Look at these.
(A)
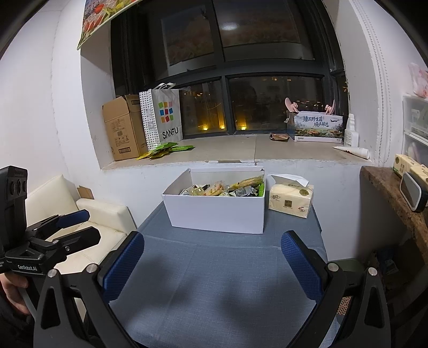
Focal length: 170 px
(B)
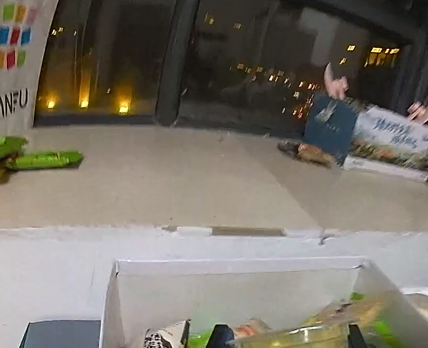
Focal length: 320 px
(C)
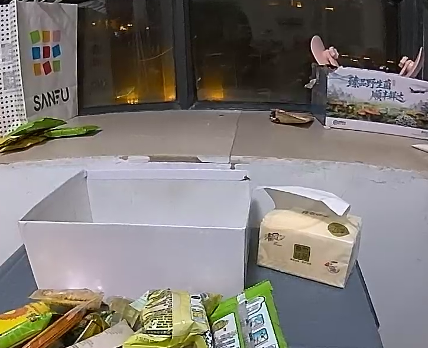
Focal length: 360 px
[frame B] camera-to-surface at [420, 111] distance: 737 mm
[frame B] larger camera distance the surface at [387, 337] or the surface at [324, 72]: The surface at [324, 72]
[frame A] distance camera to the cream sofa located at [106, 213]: 906 mm
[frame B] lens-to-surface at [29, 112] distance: 734 mm
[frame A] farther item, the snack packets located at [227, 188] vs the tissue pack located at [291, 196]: The snack packets
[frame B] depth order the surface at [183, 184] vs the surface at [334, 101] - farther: The surface at [334, 101]
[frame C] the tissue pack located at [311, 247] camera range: 470 mm
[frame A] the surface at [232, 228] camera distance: 443 mm
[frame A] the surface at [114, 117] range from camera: 824 mm
